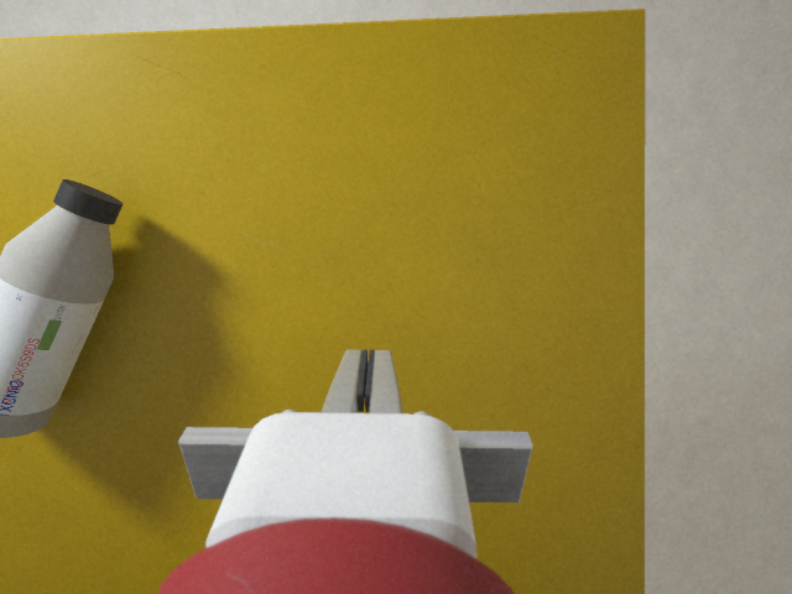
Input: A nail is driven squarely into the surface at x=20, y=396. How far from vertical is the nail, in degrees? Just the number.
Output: 42
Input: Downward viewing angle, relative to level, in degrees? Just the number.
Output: 78
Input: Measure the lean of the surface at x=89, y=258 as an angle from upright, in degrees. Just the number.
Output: 30
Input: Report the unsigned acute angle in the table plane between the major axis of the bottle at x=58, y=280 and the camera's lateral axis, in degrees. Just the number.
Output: 62
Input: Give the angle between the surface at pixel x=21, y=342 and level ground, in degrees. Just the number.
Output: 21
